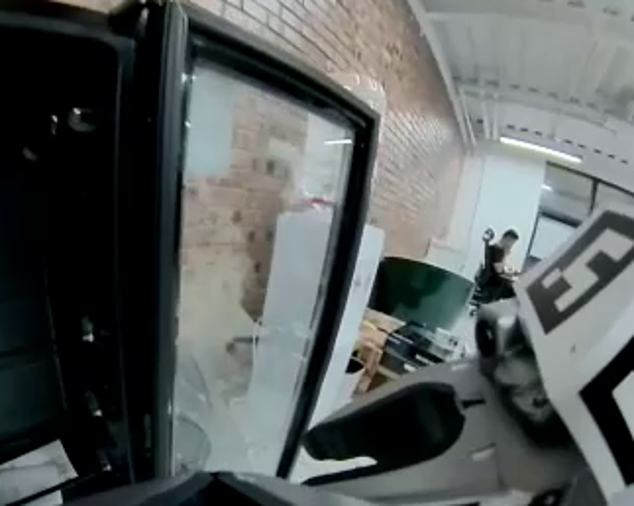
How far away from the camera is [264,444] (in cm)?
57.4

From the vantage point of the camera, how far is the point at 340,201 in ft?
1.738

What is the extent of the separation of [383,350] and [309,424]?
906mm

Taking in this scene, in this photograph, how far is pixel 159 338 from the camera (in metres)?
0.257

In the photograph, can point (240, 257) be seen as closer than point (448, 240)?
Yes

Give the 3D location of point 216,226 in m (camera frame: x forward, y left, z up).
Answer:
(0.342, 0.114, 0.035)

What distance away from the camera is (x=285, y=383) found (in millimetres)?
562

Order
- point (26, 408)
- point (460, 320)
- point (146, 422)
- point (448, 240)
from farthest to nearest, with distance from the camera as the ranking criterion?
1. point (448, 240)
2. point (460, 320)
3. point (26, 408)
4. point (146, 422)

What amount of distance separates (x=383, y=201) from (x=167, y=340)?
198.0 cm

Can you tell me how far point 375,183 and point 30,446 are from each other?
2.028 metres

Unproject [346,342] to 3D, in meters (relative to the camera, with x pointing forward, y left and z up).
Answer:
(1.114, -0.120, -0.326)

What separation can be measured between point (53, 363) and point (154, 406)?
1.296 ft

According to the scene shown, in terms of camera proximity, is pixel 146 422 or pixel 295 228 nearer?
pixel 146 422

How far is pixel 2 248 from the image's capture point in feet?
1.082

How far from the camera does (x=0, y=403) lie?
312 millimetres

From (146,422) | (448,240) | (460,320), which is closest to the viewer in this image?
(146,422)

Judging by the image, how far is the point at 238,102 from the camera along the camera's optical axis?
1.076 feet

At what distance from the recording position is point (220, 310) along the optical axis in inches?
14.89

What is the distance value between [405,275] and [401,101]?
114.7 centimetres

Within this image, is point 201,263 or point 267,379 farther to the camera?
point 267,379

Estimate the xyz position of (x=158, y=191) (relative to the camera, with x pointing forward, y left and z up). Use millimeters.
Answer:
(238, 132, 60)

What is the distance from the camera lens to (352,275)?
56.6cm

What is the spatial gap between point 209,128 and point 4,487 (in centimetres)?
79.8
